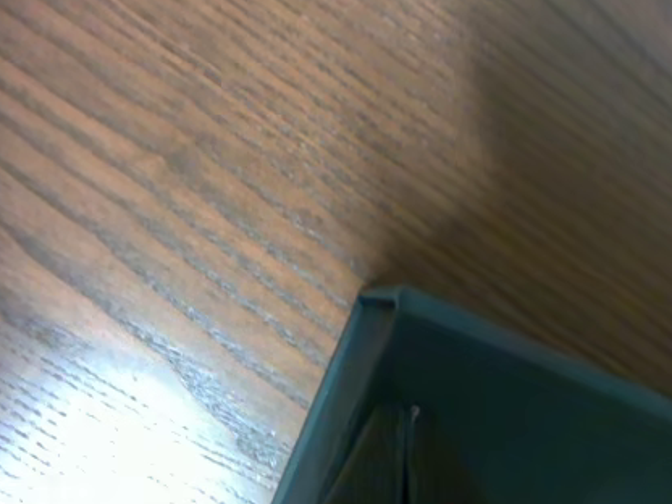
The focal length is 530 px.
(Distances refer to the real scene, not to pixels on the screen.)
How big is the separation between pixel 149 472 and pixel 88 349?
0.145ft

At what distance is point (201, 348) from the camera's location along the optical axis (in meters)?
0.18

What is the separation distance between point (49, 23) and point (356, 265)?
0.13 meters

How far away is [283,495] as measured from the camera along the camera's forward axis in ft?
0.58

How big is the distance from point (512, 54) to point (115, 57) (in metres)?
0.14

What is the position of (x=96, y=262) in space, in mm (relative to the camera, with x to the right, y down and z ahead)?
(-77, 3, 180)

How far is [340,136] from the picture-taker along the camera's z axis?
188 mm

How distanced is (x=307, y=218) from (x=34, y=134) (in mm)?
92

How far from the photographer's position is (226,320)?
18.1cm

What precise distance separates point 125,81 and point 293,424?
12.8 centimetres

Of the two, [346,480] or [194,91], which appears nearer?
[346,480]

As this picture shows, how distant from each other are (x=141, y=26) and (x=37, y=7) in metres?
0.03

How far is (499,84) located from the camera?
19.3 centimetres

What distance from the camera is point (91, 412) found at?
0.18 meters

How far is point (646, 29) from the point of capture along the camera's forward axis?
0.20m

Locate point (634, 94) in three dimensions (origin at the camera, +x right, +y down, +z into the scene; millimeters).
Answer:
(119, -63, 196)

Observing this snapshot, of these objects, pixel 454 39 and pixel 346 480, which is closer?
pixel 346 480

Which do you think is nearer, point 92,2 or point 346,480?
point 346,480

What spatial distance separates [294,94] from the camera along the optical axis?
188mm

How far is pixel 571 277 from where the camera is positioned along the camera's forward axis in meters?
0.19

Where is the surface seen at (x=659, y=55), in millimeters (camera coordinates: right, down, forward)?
(132, -80, 198)
